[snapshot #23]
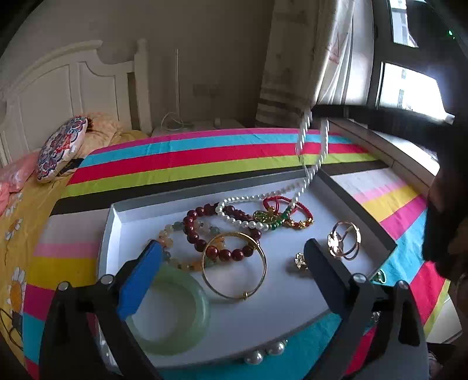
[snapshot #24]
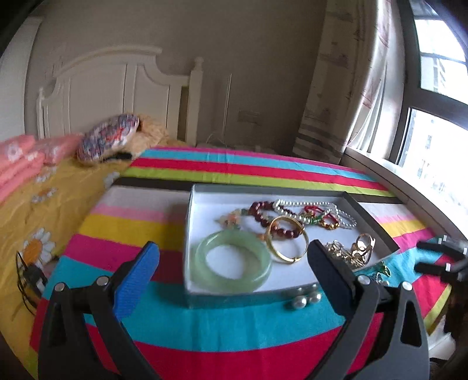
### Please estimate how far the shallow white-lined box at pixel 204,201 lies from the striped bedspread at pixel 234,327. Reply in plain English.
I get 7.2 in.

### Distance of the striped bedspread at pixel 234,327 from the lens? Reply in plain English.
It's 4.8 in away.

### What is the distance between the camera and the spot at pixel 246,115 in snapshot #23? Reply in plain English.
I'd estimate 43.1 in.

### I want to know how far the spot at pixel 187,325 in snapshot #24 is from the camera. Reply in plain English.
Somewhere near 4.6 in.

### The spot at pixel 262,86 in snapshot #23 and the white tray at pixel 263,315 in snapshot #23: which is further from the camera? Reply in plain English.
It's the spot at pixel 262,86 in snapshot #23.

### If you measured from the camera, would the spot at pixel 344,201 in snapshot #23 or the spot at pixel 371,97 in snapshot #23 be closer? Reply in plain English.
The spot at pixel 344,201 in snapshot #23, by the look of it.

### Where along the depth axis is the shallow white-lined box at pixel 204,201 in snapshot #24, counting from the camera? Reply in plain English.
The camera is 10.6 in from the shallow white-lined box at pixel 204,201 in snapshot #24.

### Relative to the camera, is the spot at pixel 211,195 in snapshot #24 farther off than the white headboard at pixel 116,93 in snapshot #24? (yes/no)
no

